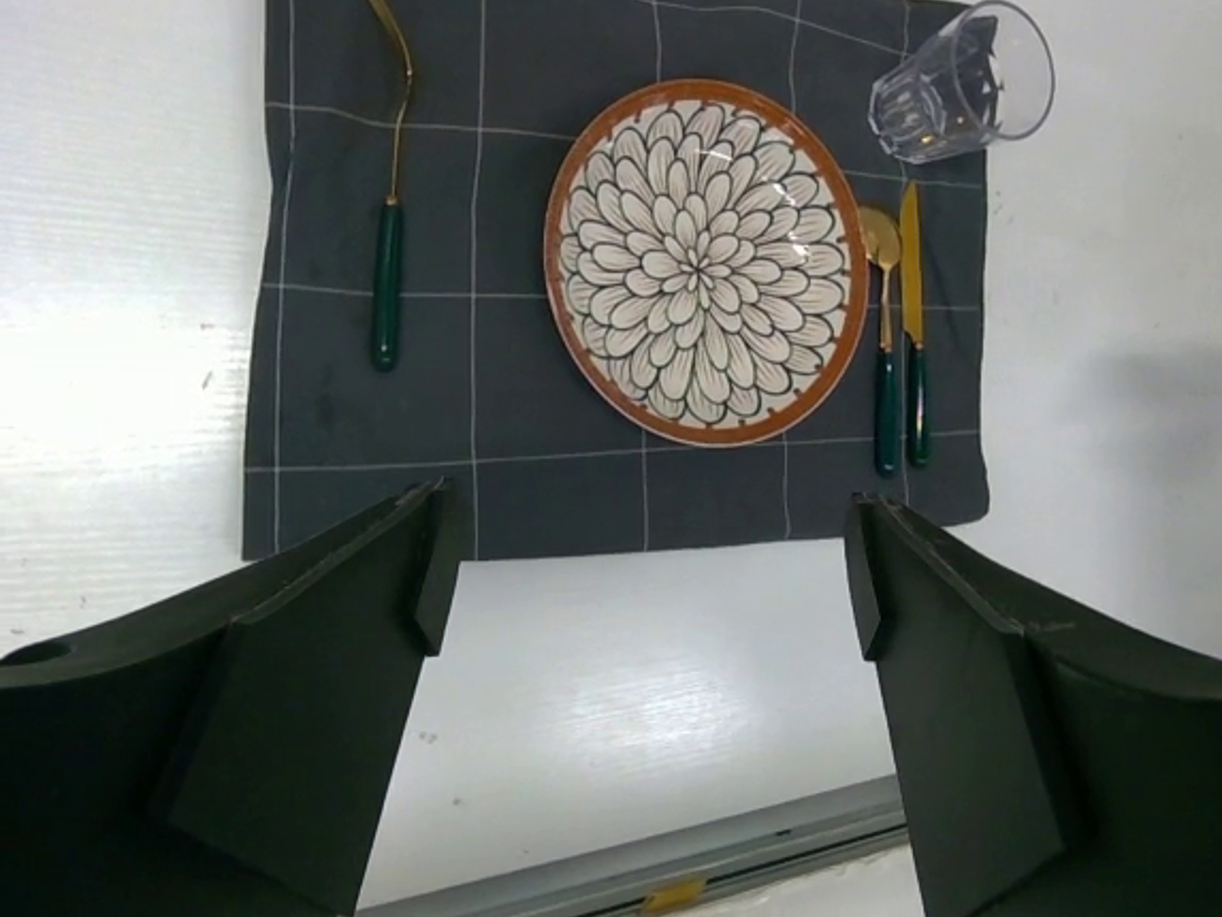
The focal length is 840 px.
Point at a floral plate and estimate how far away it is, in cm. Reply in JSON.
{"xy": [704, 248], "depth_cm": 50.1}
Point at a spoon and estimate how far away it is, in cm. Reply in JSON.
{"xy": [879, 227], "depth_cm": 56.0}
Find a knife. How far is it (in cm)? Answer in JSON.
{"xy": [911, 280], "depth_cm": 57.4}
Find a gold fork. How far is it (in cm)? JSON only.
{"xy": [391, 216], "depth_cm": 42.2}
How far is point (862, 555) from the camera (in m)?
0.146
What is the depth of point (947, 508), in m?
0.592
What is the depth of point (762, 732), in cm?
53.1
